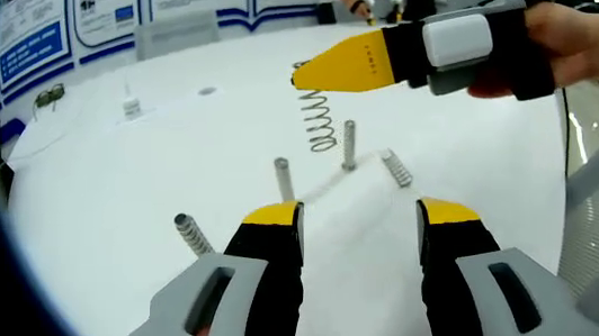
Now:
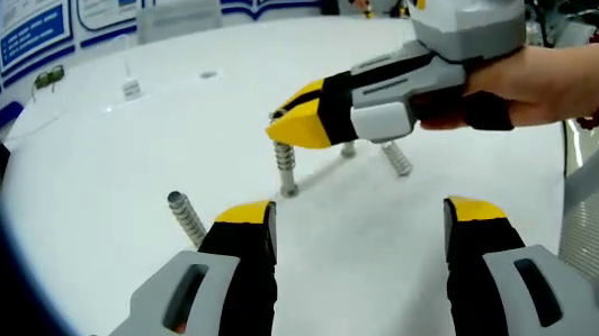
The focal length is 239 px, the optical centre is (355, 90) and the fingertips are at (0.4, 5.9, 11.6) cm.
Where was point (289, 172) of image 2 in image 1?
[289, 188]
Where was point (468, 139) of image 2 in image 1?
[471, 143]
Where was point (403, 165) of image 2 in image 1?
[403, 176]
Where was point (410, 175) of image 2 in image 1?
[411, 186]
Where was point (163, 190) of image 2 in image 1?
[169, 213]
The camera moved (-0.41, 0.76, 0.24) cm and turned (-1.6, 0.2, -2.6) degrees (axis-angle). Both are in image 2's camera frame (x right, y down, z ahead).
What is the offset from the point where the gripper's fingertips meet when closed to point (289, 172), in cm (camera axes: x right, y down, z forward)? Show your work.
Same point in image 1: (289, 188)
Lens distortion: small
Corrected for the turn = (289, 188) rotated by (1.6, -0.2, 2.6) degrees = (285, 177)
Shift in y = 177 - 172 = 5 px, too small to triangulate
Estimated depth ≈ 18.3 cm
Right of the camera ≈ -5.4 cm
Down from the camera ≈ 6.8 cm
From the fingertips = (right, down, depth) - fingertips = (-5.4, 6.8, 18.3) - (0.4, 5.9, 11.6) = (-5.8, 0.9, 6.7) cm
Between the fingers? no
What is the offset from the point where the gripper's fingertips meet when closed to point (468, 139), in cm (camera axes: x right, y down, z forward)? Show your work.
Same point in image 1: (471, 143)
Lens distortion: too large to triangulate
Estimated depth ≈ 29.2 cm
Right of the camera ≈ 15.4 cm
Down from the camera ≈ 6.7 cm
From the fingertips = (right, down, depth) - fingertips = (15.4, 6.7, 29.2) - (0.4, 5.9, 11.6) = (15.0, 0.8, 17.6) cm
Between the fingers? no
